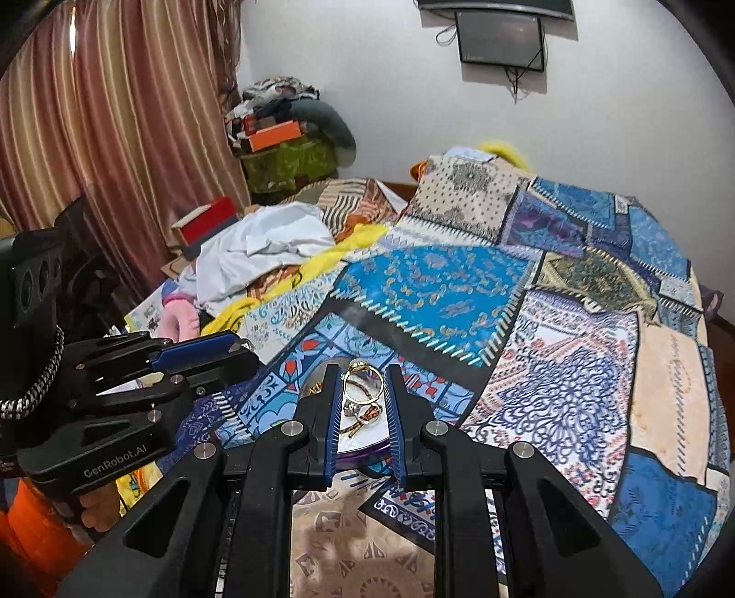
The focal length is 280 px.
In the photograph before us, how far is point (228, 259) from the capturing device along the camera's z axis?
73.2 cm

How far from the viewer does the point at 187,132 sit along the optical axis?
1.26 metres

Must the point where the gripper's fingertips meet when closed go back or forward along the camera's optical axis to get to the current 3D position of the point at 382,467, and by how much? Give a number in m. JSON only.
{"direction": "forward", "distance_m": 0.071}

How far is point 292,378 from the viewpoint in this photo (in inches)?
11.42

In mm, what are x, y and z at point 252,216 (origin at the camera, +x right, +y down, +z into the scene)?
(-349, -290, 866)

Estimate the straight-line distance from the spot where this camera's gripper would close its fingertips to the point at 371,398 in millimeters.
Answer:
113

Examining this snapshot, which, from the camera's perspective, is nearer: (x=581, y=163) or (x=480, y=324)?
(x=480, y=324)

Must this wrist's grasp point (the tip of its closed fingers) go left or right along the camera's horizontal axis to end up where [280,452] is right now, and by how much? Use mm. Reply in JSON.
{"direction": "left", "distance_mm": 22}

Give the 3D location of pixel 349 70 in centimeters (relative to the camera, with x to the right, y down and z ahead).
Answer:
(-5.0, -135.0, 123.1)

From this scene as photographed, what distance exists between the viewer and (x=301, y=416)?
8.8 cm

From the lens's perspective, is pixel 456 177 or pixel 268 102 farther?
pixel 268 102

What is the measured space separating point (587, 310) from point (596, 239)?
350mm

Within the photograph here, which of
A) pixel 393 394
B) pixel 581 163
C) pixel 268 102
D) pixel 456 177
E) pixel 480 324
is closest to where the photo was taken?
pixel 393 394

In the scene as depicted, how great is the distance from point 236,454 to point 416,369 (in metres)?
0.23

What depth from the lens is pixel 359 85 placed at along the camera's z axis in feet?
4.18

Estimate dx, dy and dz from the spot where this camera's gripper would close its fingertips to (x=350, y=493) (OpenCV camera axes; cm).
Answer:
(-0.7, 10.4, 4.7)

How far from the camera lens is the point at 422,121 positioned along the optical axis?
1264 mm

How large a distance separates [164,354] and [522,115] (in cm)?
151.8

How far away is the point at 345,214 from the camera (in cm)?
96.1

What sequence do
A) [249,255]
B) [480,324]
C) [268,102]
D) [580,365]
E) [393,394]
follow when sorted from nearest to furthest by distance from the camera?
[393,394]
[580,365]
[480,324]
[249,255]
[268,102]

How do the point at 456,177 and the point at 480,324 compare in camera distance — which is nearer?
the point at 480,324

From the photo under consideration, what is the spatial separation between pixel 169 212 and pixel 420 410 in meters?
1.83

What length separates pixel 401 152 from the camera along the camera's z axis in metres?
1.47

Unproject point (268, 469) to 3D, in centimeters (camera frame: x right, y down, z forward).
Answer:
(-2.3, 4.2, 6.1)

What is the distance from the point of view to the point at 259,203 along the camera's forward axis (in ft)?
5.56

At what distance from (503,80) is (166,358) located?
1.52 m

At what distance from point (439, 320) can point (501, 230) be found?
343 millimetres
